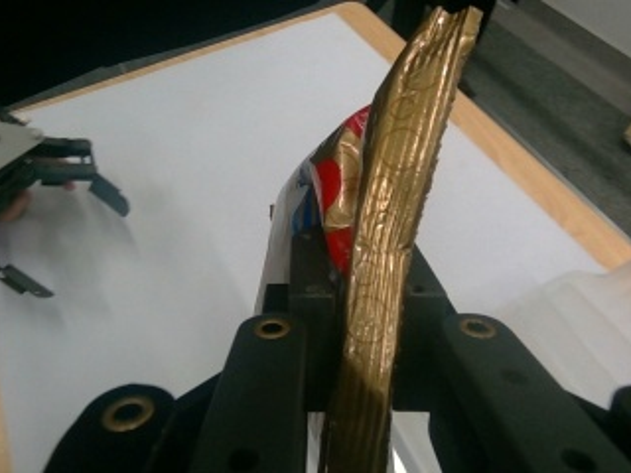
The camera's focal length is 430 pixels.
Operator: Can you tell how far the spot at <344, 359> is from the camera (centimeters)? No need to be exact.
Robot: 7 centimeters.
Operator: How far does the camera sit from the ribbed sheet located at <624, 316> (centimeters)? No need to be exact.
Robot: 30 centimeters.
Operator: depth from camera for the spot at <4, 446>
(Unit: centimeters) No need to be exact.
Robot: 32 centimeters.
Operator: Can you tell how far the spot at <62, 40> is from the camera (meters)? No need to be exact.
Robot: 0.63 meters.
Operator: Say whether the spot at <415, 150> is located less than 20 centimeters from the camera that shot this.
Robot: Yep.
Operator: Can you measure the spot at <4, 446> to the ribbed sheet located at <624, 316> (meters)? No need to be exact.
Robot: 0.46 meters.
